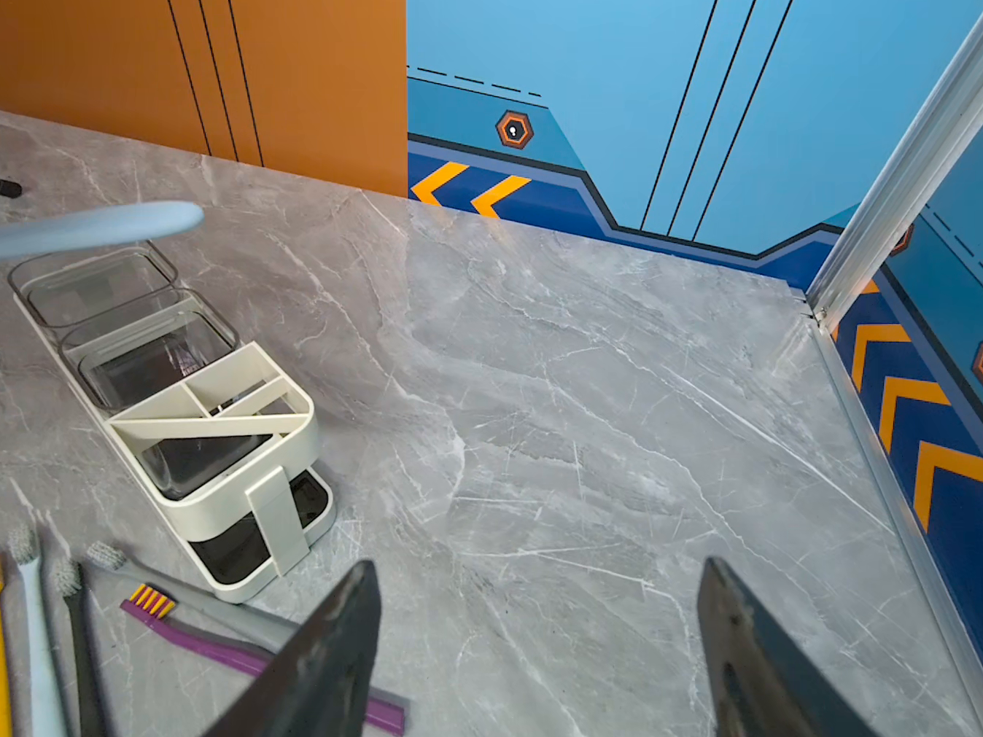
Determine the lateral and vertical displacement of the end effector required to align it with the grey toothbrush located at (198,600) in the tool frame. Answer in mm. left by 209 millimetres; down by 195 millimetres
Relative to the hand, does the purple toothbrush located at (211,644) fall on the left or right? left
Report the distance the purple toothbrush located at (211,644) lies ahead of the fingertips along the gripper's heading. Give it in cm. about 10.6 centimetres
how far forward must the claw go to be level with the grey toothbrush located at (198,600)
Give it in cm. about 12.8 centimetres
